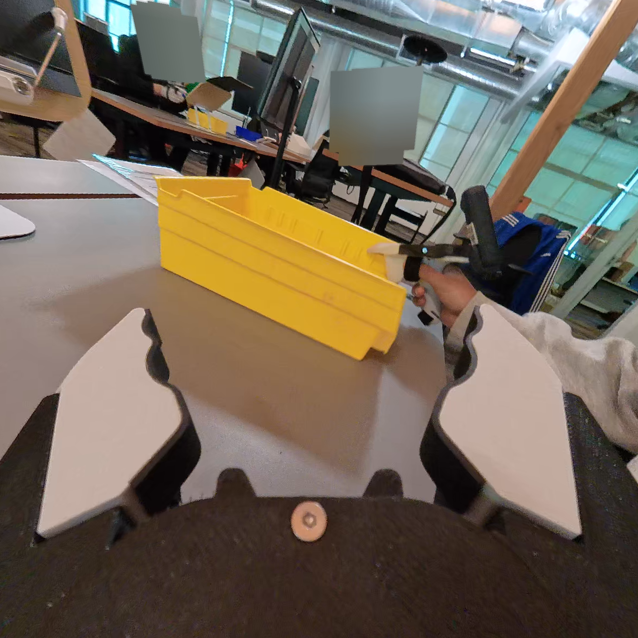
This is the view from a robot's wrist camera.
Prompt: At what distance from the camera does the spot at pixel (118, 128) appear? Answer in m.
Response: 2.03

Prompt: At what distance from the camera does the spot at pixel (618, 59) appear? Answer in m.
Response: 2.75

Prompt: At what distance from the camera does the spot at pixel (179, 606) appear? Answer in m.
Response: 0.04

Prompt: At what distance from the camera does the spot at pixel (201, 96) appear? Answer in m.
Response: 2.24

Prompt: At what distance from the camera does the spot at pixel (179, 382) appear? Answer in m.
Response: 0.23

